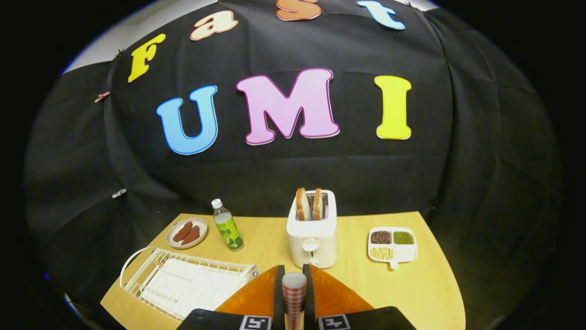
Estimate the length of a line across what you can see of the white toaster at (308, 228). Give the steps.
Physical size ≈ 11.3 cm
Edge pixels: (286, 229), (335, 228)
Size in the image = sqrt((335 - 286)^2 + (229 - 228)^2) = 49 px
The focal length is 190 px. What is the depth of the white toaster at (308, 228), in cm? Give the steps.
Distance from the camera = focal length * physical size / size in the image = 190 * 11.3 / 49 = 43.8 cm
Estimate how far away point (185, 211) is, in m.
0.889
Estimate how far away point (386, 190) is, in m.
0.743
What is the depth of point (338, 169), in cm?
71.2
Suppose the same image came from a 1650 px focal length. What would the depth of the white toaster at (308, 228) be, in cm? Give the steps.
Distance from the camera = focal length * physical size / size in the image = 1650 * 11.3 / 49 = 380.5 cm
